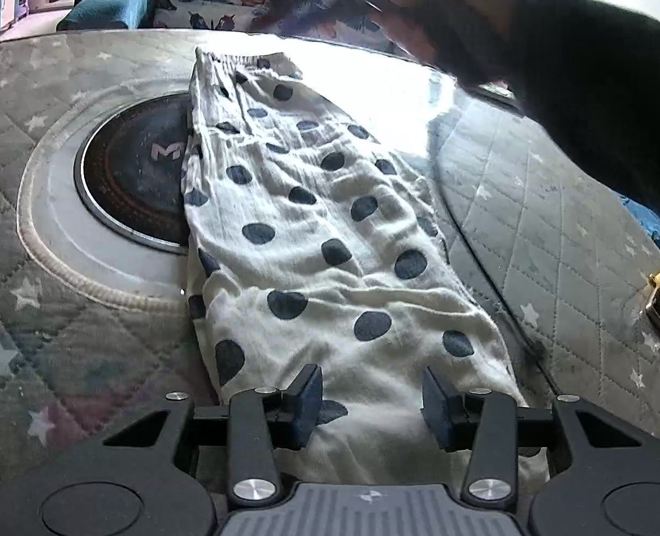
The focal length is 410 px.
The point at (x=433, y=26) lies at roughly 9.3in from the camera.
The camera depth at the point at (x=647, y=381) is 11.3in.
In this photo, of the point at (x=406, y=359) and the point at (x=361, y=281), the more distant one is the point at (x=361, y=281).
Of the point at (x=393, y=422) and the point at (x=347, y=300), the one sitting further away is the point at (x=347, y=300).
The point at (x=381, y=344) has a depth from the camera of 7.1in.
As the crow flies, the point at (x=381, y=344) to the point at (x=347, y=300) is 1.2in.
